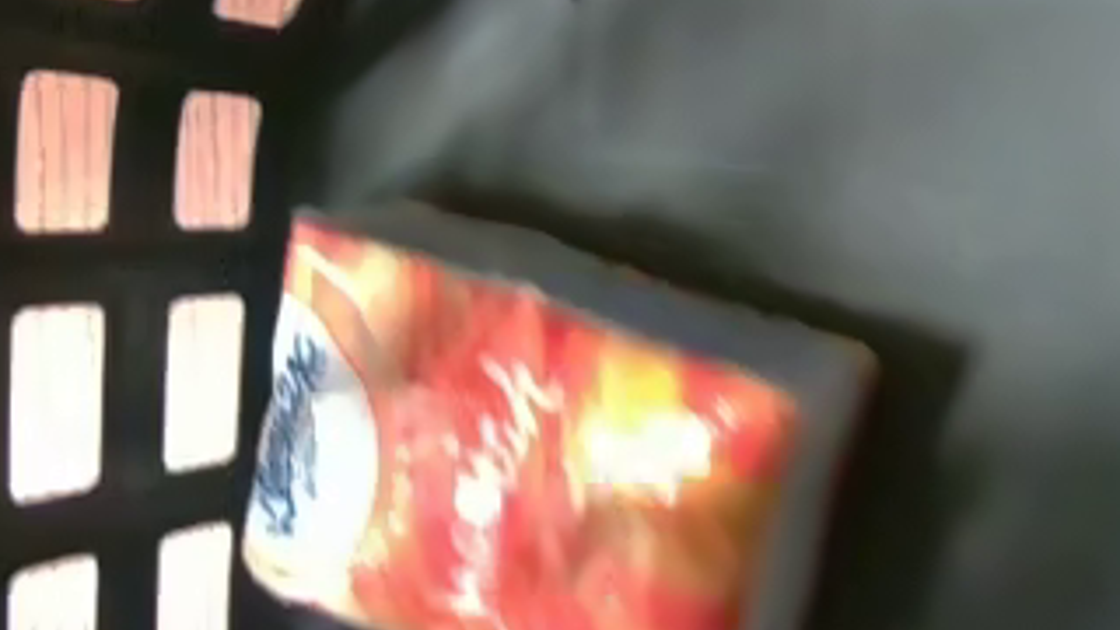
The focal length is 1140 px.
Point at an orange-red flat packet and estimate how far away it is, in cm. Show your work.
Location: (554, 540)
Edge pixels: (270, 409), (807, 590)
Apparent size = sqrt((807 - 270)^2 + (590 - 409)^2) = 567 px
Physical size ≈ 7.0 cm
Depth = focal length * physical size / apparent size = 1140 * 7.0 / 567 = 14.1 cm
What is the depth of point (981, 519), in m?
0.132
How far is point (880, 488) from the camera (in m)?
0.139
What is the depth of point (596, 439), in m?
0.125
